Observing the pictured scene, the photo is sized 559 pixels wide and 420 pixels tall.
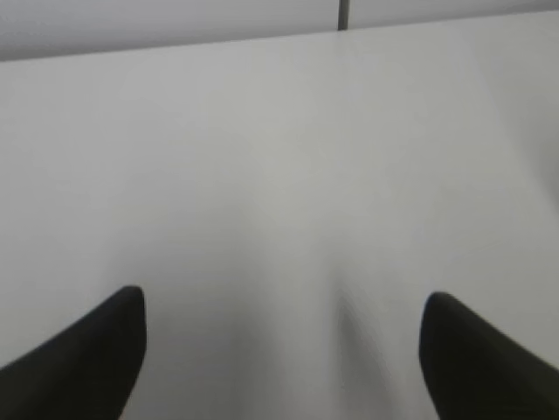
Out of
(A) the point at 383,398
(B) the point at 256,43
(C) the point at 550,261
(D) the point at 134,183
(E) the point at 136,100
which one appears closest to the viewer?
(A) the point at 383,398

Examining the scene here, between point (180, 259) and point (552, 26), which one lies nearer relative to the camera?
point (180, 259)

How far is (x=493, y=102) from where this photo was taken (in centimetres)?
31.0

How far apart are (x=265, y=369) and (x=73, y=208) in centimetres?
14.6

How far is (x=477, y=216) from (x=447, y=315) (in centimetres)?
15.9

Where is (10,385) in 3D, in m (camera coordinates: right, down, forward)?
(-0.045, 0.032, 0.073)

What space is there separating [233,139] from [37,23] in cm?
19.4

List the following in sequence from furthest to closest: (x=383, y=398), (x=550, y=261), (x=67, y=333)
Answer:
(x=550, y=261) → (x=383, y=398) → (x=67, y=333)

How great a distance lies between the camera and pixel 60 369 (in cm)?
7.8

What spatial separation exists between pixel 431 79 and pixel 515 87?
60 millimetres

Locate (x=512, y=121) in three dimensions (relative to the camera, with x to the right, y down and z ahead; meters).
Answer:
(0.159, -0.051, 0.296)

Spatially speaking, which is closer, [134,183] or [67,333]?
[67,333]

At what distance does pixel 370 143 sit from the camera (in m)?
0.285

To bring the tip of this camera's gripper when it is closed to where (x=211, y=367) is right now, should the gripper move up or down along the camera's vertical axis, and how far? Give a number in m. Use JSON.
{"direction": "down", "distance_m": 0.045}

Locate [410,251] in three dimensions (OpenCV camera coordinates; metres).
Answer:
(0.069, 0.030, 0.229)

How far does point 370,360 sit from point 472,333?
10.7cm

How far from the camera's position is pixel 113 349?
0.098 meters

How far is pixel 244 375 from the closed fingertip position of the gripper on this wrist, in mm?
85

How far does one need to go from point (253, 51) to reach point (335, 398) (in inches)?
10.91

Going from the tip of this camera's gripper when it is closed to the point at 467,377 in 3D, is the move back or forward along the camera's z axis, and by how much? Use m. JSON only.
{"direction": "back", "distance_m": 0.026}

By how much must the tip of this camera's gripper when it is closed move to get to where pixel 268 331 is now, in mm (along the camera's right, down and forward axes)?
(-7, 32, 81)

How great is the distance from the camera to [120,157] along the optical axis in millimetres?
280

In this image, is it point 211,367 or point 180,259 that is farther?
point 180,259

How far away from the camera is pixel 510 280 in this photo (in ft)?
0.713

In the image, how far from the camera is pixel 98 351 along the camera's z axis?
9.1 centimetres

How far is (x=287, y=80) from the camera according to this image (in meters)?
0.333

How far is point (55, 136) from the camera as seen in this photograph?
0.965 feet
